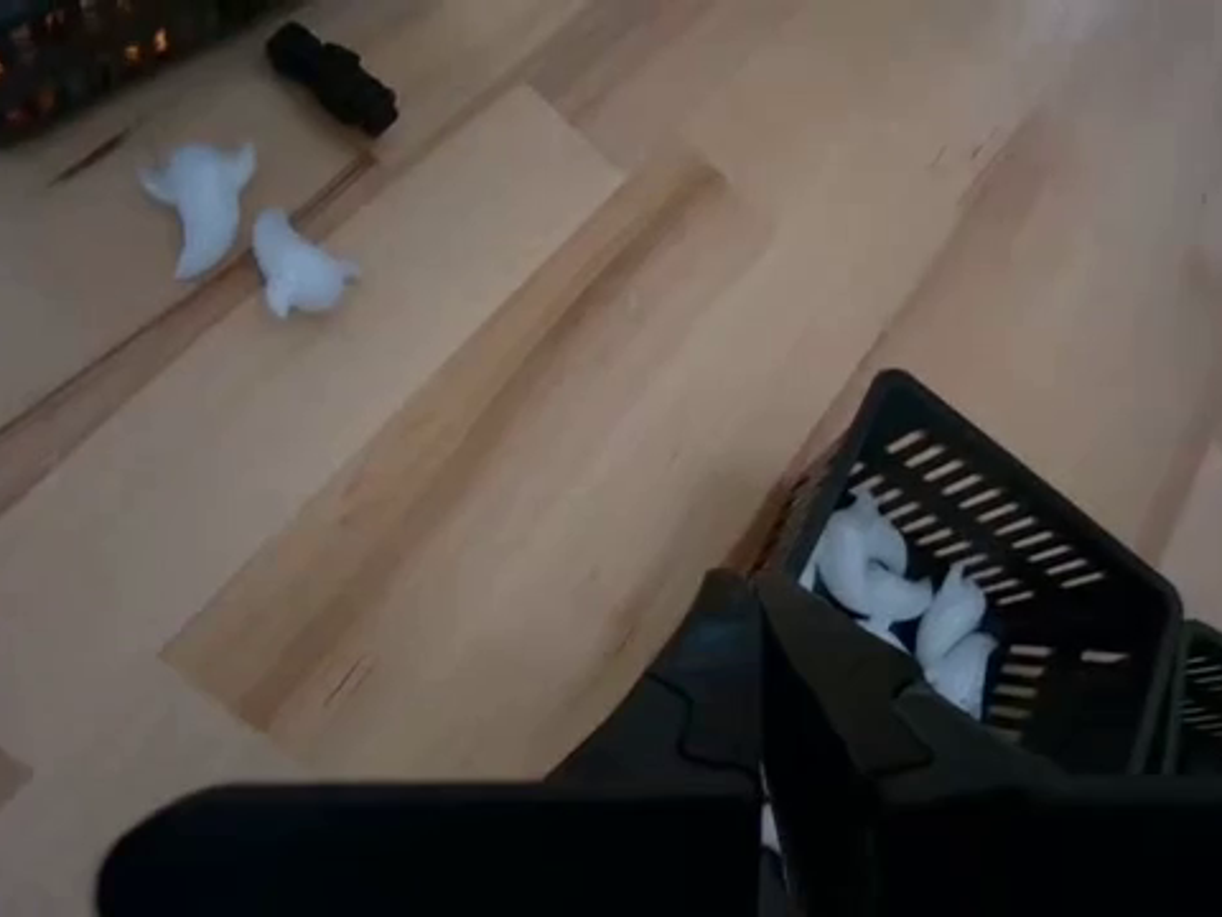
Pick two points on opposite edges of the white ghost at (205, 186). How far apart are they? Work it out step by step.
Actual size: about 2.6 cm
Opposite edges: (191, 146), (228, 249)
Size in the image = sqrt((228 - 191)^2 + (249 - 146)^2) = 109 px
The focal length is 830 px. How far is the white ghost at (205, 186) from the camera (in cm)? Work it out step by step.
Depth = focal length * actual size / size in the image = 830 * 2.6 / 109 = 19.8 cm
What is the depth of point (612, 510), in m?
0.226
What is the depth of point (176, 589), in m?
0.182
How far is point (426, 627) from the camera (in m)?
0.201
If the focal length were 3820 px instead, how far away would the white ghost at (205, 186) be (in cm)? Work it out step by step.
Depth = focal length * actual size / size in the image = 3820 * 2.6 / 109 = 91.1 cm
